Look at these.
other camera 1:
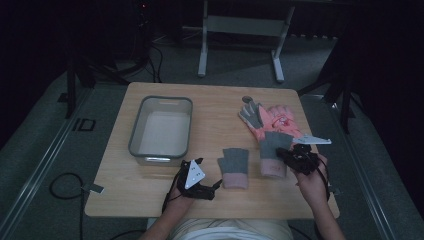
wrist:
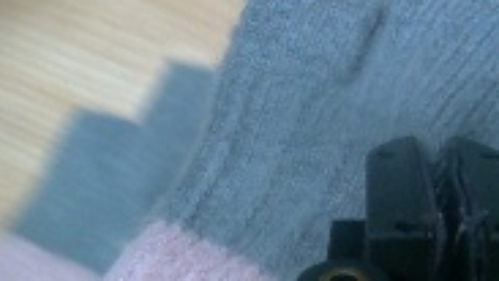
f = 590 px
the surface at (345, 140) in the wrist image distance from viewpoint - 11.1 centimetres
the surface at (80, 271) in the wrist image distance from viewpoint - 24.7 centimetres
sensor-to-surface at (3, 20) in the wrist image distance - 34.5 centimetres
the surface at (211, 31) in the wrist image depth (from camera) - 30.8 centimetres
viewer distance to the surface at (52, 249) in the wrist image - 25.6 centimetres
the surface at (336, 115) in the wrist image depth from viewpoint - 11.4 centimetres
